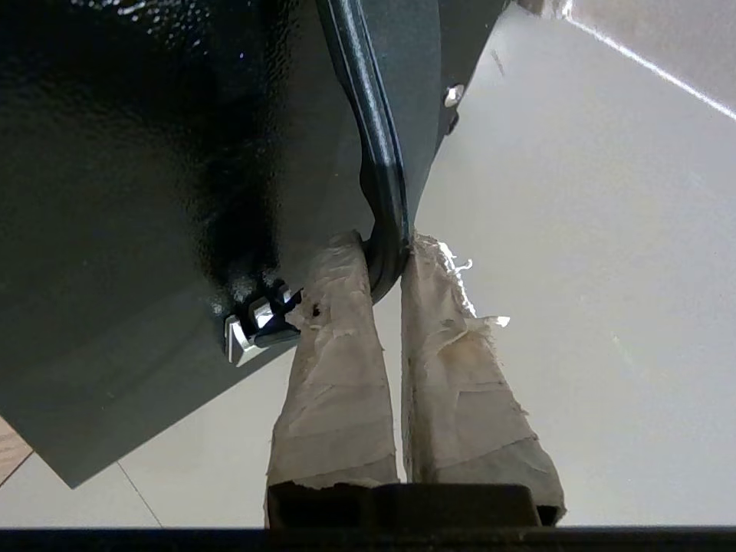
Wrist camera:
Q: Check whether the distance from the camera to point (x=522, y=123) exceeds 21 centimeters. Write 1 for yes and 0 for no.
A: 1
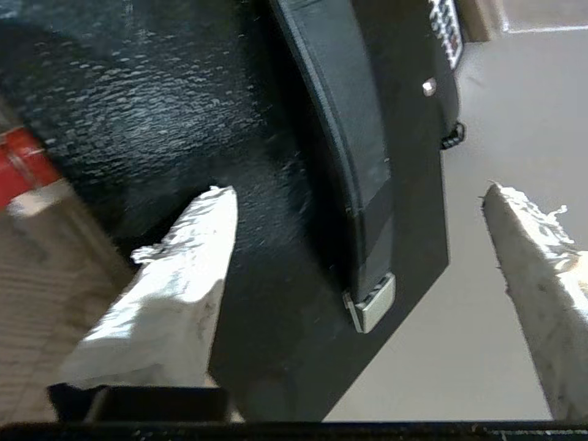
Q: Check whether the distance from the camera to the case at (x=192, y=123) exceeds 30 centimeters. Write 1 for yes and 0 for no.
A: 0
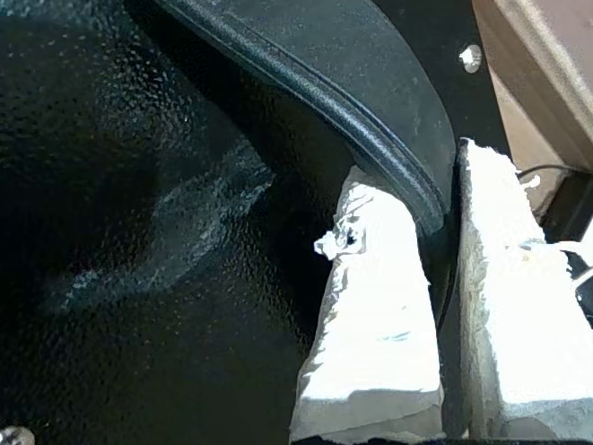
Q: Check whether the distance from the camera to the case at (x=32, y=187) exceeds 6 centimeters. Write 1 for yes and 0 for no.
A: 1
